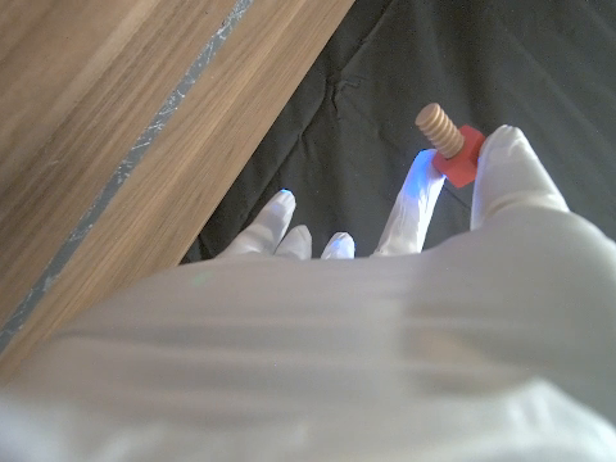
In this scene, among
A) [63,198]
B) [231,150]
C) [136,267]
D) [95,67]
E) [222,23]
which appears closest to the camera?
[95,67]

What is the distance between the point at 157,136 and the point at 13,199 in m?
0.116

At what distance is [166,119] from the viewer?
0.962 feet

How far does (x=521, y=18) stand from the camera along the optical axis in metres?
0.638

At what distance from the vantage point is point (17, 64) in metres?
0.171

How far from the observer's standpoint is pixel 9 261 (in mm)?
233

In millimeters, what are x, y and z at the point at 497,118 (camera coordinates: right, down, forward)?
(435, -238, 611)

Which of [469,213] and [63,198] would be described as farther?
[469,213]

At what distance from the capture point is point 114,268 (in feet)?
1.172

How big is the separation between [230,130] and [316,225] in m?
0.215

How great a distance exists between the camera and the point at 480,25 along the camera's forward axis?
629 mm

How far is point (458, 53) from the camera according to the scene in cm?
61.8

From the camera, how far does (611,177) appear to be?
614mm

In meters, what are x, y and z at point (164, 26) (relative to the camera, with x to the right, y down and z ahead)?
(-0.105, -0.141, 0.234)

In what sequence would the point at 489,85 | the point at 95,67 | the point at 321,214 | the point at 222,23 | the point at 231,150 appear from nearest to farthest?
1. the point at 95,67
2. the point at 222,23
3. the point at 231,150
4. the point at 321,214
5. the point at 489,85

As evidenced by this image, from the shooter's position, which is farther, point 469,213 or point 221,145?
point 469,213

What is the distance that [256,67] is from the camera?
15.21 inches

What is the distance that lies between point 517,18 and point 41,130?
35.26 inches

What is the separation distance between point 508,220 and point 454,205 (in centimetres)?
57.2

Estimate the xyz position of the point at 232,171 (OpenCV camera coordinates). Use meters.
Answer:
(-0.124, -0.093, 0.510)

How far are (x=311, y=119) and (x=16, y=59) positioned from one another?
1.464 feet

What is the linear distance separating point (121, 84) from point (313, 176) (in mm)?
360
